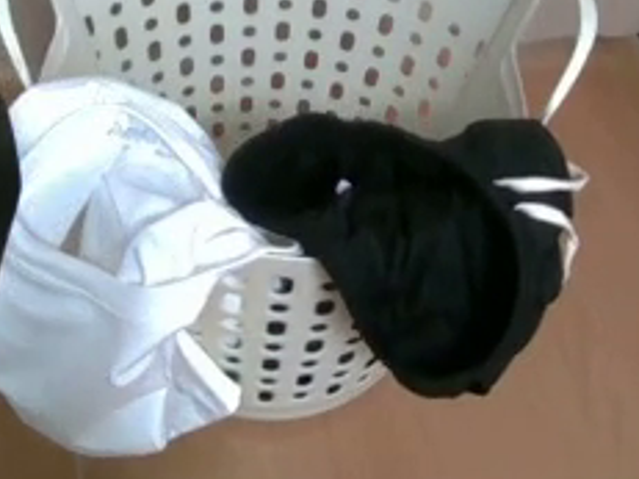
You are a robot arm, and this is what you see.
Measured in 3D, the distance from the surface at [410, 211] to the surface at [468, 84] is 0.306 m.
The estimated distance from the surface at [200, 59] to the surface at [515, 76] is 0.328 m.
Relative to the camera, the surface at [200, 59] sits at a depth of 0.928 m.
